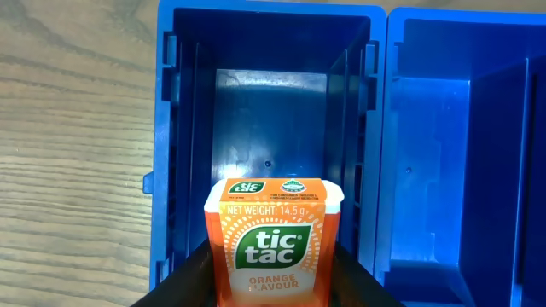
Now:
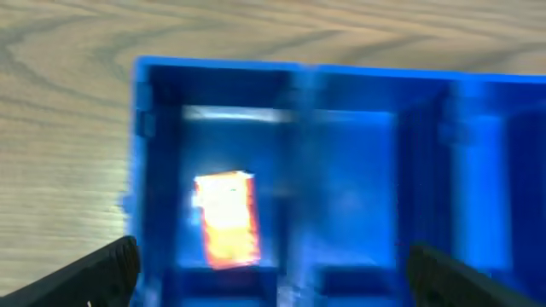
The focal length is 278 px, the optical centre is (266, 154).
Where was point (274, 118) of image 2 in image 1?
[323, 86]
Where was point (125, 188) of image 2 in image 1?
[151, 162]
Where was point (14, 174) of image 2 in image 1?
[36, 144]
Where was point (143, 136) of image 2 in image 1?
[170, 102]
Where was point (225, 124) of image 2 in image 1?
[265, 93]
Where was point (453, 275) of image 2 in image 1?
on the gripper
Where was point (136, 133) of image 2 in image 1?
[163, 98]
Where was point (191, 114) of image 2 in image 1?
[227, 80]
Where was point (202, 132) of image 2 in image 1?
[238, 101]
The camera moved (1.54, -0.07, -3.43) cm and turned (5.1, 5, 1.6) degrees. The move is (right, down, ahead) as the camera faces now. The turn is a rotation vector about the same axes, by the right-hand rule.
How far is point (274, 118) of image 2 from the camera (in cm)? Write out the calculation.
Same point in image 1: (323, 86)
Lens distortion: small
With the camera's turn undone = (323, 86) rotated by (-5.1, -5, -1.6) degrees = (296, 111)
Parallax in x = 296 - 274 = 22 px
Pixels from centre = 296 - 266 = 30 px
Depth = (focal length * move right - pixels from centre * move ahead) / parallax = (278 * 1.54 - 30 * (-3.43)) / 22 = (428.12 - (-102.9)) / 22 = 531.02 / 22 = 24.1 cm
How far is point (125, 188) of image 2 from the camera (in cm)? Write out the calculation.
Same point in image 1: (151, 162)
Lens distortion: small
With the camera's turn undone = (151, 162) rotated by (-5.1, -5, -1.6) degrees = (121, 191)
Parallax in x = 121 - 125 = -4 px, too small to triangulate
Estimated depth ≈ 22.9 cm
